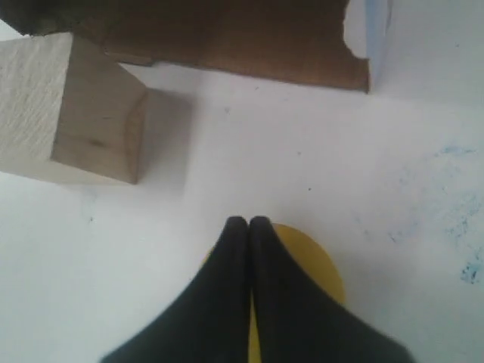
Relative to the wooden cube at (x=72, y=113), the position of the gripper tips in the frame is lower.
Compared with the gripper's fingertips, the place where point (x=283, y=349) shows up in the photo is lower.
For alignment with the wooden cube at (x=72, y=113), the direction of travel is left.
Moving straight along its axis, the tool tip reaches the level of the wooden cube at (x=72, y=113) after 0.07 m.
